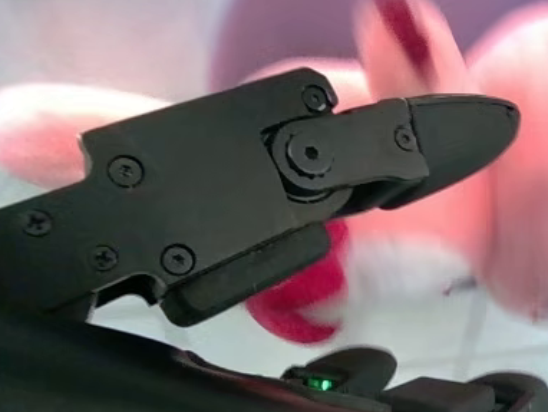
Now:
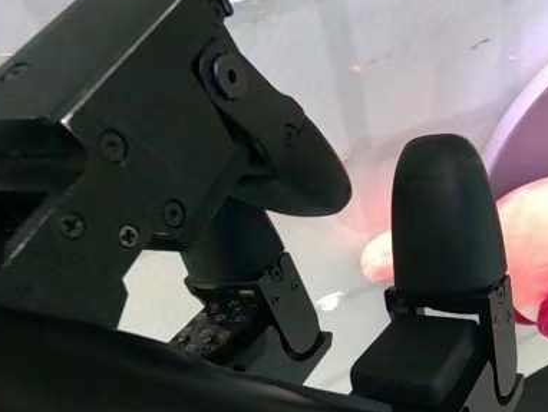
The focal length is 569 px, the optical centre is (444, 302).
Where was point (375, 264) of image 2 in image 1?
[22, 132]
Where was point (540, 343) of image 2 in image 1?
hidden
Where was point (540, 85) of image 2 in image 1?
out of view
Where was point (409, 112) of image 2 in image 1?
out of view
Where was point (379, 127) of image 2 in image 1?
out of view
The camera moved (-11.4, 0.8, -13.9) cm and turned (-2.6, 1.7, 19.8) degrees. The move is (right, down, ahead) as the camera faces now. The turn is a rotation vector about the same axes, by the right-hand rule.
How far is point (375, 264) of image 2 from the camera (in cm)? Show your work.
In image 1: (22, 132)
Lens distortion: too large to triangulate
Estimated depth: about 31.2 cm
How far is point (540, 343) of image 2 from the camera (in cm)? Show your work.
In image 1: hidden, so can't triangulate
Estimated depth: about 55.4 cm
